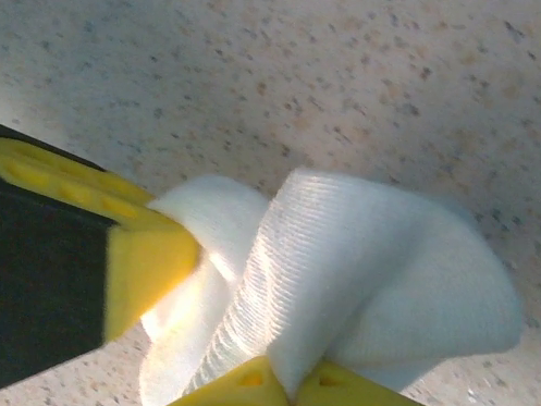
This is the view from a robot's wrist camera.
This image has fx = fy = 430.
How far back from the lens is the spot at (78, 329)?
approx. 11.0 cm
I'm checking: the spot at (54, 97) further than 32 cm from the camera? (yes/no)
no
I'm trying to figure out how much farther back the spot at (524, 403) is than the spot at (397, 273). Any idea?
approx. 3.0 cm
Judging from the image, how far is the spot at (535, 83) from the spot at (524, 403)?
approx. 9.6 cm
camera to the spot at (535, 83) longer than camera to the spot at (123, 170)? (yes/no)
no
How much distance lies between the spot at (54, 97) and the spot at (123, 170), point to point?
approx. 5.3 cm
